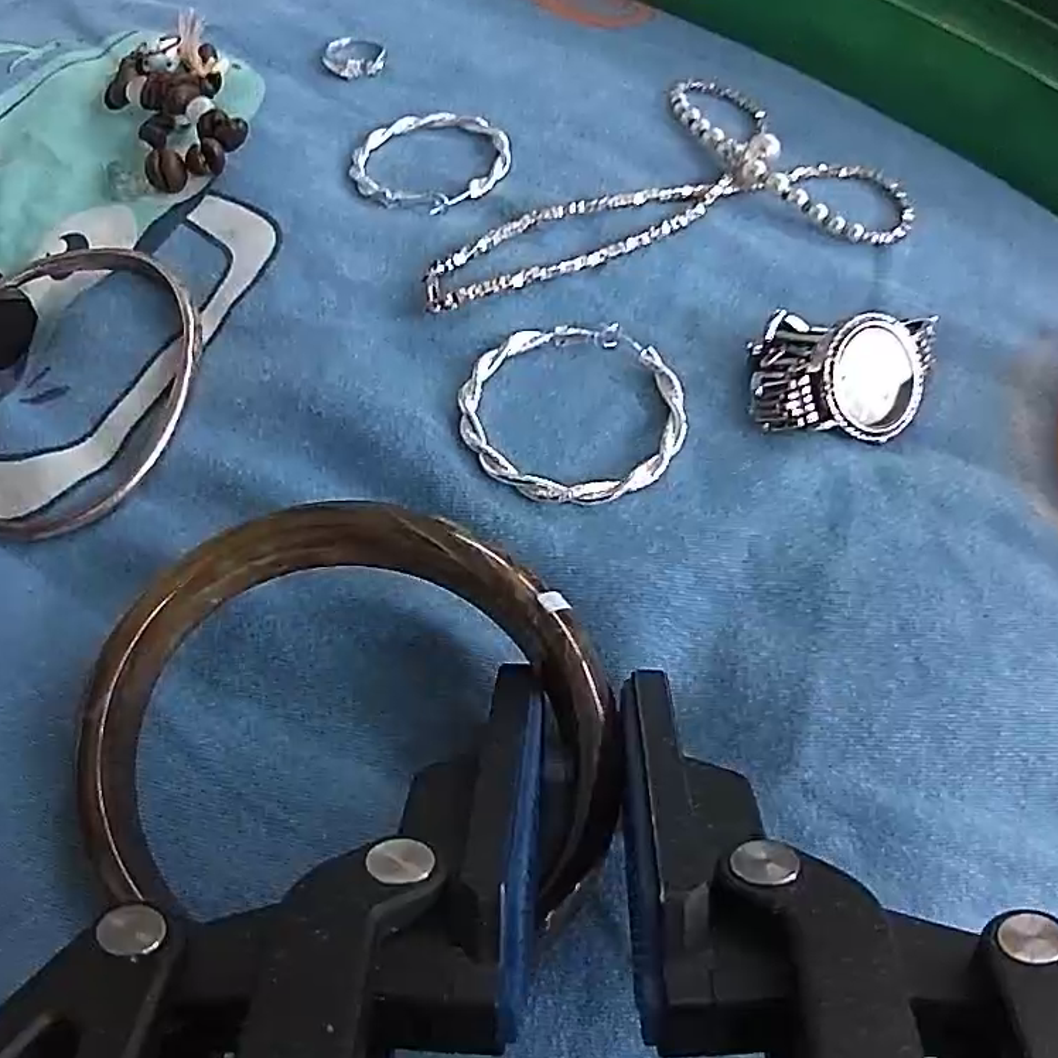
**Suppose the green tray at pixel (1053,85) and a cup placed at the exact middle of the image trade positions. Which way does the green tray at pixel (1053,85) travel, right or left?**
left

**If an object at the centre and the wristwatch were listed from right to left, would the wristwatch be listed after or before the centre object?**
before

